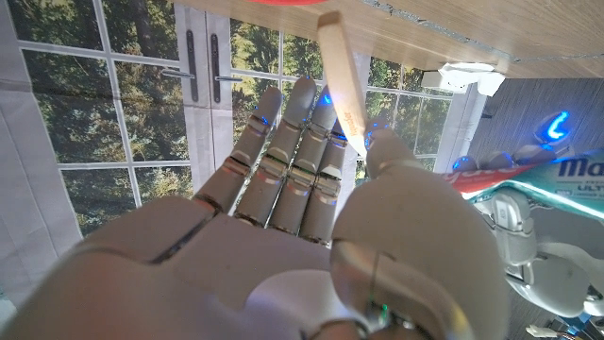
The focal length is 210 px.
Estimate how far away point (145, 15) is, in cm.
38.9
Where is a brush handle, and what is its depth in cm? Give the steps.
Position in the image: (343, 80)
Endpoints: (330, 90), (360, 82)
Apparent size = sqrt((360 - 330)^2 + (90 - 82)^2) = 31 px
True size ≈ 1.5 cm
Depth = focal length * true size / apparent size = 210 * 1.5 / 31 = 10.2 cm
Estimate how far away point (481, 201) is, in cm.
15.6
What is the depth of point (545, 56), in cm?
38.3
